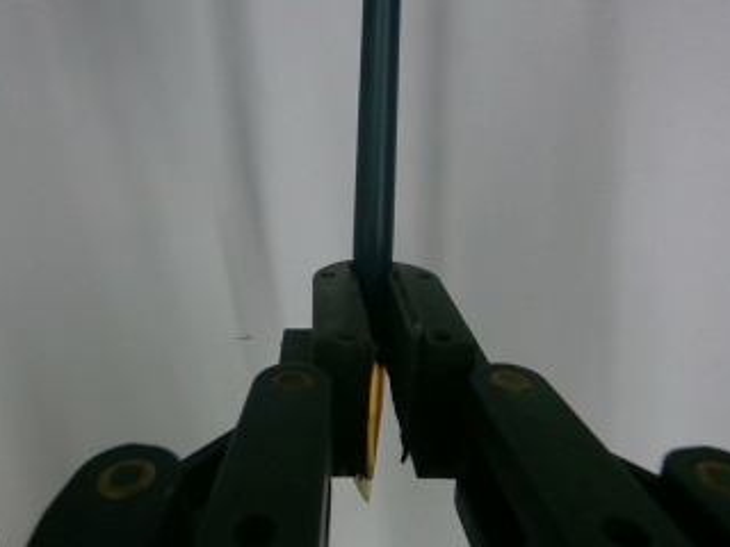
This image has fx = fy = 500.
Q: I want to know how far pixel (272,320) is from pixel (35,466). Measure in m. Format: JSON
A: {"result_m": 0.112}
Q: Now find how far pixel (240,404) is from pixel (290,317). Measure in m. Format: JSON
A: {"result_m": 0.040}
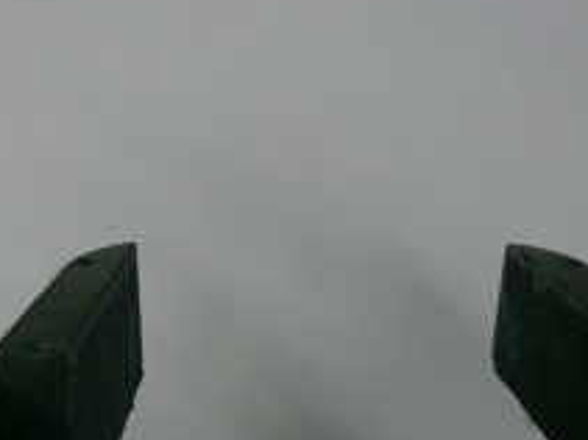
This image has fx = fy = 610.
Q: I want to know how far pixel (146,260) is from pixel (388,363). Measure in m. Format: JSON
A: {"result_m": 0.069}
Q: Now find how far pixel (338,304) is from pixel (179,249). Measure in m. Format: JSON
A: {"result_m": 0.046}
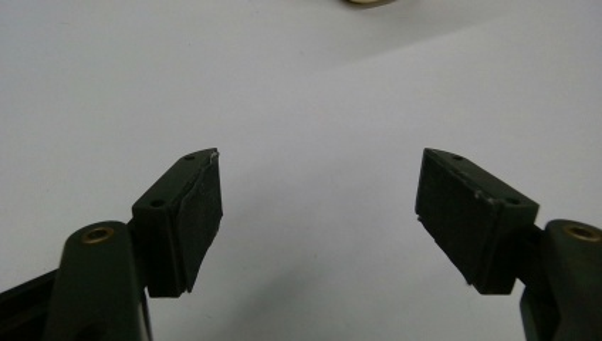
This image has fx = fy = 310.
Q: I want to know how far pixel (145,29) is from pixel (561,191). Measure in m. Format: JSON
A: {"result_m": 0.282}
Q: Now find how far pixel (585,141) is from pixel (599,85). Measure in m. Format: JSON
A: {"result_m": 0.065}
